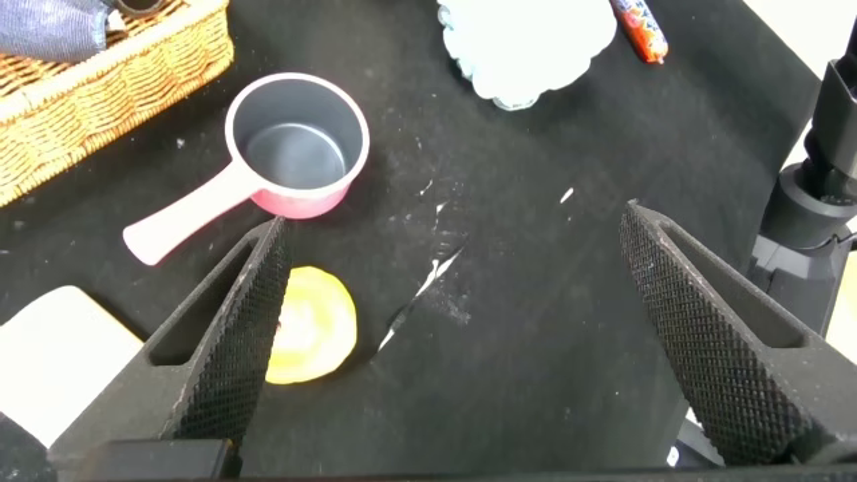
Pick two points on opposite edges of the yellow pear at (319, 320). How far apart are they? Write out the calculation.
True span ≈ 6.2 cm
Opposite edges: (305, 380), (331, 274)
Span in the image = √((331 - 305)² + (380 - 274)²) = 109 px
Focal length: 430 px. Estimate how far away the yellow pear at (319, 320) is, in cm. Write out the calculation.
Depth = focal length × true span / span in the image = 430 × 6.2 / 109 = 24.5 cm
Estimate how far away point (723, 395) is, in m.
0.082
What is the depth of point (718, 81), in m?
0.537
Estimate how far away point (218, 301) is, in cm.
8.9
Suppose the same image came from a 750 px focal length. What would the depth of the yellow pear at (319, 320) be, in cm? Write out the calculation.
Depth = focal length × true span / span in the image = 750 × 6.2 / 109 = 42.7 cm
